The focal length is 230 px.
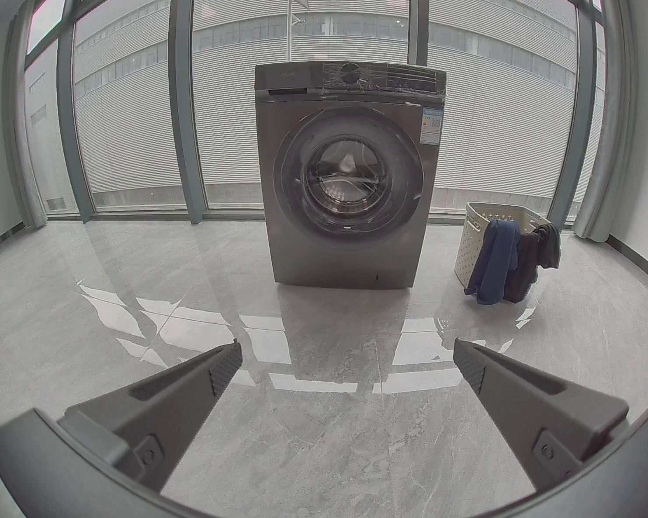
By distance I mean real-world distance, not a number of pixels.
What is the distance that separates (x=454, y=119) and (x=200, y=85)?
171.9 centimetres

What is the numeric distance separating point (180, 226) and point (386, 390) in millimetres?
1672

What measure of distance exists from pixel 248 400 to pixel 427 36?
5.855 feet

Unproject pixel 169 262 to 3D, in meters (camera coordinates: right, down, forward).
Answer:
(-0.859, 0.037, 1.146)

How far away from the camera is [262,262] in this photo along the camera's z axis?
3.794 ft

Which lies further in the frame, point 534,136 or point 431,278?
point 534,136

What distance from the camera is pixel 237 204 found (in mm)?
1621

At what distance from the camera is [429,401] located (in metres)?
0.55

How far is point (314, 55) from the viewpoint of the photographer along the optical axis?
1.02m

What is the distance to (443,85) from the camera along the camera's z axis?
0.50m

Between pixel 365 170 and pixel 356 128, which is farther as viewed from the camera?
pixel 365 170

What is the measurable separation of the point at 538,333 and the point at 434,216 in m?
1.05

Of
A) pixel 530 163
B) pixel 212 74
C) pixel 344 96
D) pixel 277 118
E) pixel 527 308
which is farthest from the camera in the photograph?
pixel 530 163

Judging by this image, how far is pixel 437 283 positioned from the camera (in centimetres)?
97.9

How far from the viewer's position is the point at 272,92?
1.866 feet

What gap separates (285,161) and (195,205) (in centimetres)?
114.9

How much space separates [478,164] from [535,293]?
988mm

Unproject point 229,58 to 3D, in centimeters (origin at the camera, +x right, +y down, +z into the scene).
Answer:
(-63.4, -123.5, 105.1)

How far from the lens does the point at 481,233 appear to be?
0.76m

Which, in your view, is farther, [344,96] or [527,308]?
[527,308]

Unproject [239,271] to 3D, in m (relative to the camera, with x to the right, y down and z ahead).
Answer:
(-0.414, 0.068, 1.090)

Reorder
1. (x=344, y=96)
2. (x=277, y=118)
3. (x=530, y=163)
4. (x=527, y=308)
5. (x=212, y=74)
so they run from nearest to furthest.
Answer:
(x=344, y=96)
(x=277, y=118)
(x=527, y=308)
(x=212, y=74)
(x=530, y=163)

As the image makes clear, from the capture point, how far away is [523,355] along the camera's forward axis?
23.80 inches
